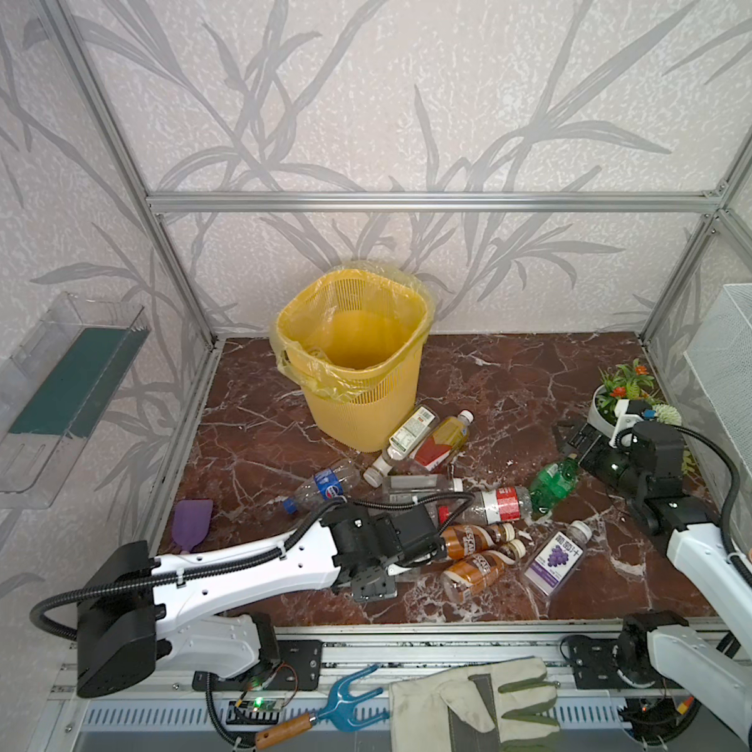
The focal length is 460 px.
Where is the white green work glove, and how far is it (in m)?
(487, 704), 0.707 m
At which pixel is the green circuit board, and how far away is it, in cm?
(270, 709), 71.5 cm
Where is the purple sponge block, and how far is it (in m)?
(190, 517), 0.912 m
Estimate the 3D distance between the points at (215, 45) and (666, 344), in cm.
118.0
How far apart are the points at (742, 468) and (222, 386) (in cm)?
108.6
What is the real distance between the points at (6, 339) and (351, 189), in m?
0.64
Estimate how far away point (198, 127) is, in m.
0.86
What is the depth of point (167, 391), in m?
1.08
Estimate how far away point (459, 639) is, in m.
0.79
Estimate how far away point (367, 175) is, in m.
0.94
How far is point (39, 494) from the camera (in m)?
0.56
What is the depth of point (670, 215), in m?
1.01
